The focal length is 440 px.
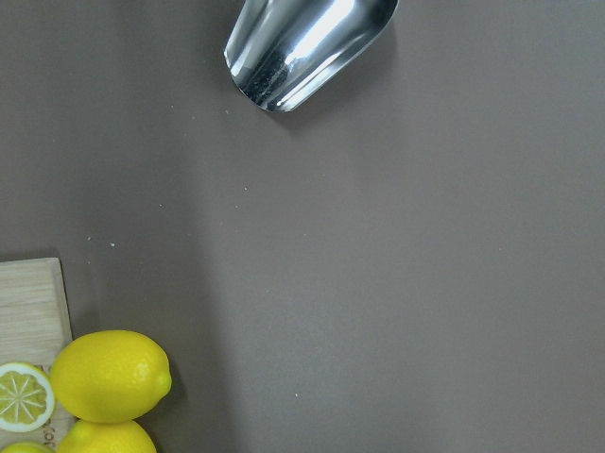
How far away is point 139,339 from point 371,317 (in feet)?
0.616

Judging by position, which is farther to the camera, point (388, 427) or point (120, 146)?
point (388, 427)

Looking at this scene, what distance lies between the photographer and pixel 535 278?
0.372m

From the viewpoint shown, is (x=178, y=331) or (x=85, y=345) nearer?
(x=85, y=345)

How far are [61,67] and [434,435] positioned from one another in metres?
0.439

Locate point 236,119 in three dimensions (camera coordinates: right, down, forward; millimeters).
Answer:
(-54, -86, 354)

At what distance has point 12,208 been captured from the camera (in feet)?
1.173

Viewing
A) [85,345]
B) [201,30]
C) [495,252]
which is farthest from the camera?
[495,252]

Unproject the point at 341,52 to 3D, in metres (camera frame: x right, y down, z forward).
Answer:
(0.028, -0.129, 0.325)

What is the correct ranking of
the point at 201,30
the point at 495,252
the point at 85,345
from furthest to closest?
the point at 495,252, the point at 201,30, the point at 85,345

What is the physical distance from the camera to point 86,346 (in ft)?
1.056

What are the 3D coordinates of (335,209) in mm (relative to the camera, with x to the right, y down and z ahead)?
(26, -13, 362)

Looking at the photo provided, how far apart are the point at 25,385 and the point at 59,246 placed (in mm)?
113

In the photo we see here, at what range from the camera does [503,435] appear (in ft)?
1.262

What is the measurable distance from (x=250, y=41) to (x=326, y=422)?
0.320m

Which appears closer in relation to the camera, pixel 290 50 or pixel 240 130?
pixel 290 50

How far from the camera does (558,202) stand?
0.366 m

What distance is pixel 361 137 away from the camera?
0.357 m

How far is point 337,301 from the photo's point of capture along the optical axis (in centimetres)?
37.0

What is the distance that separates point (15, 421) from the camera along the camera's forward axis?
0.346 meters

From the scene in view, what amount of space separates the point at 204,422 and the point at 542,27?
43.3 cm

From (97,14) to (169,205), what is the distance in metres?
0.160

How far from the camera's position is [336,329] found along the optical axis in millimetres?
372
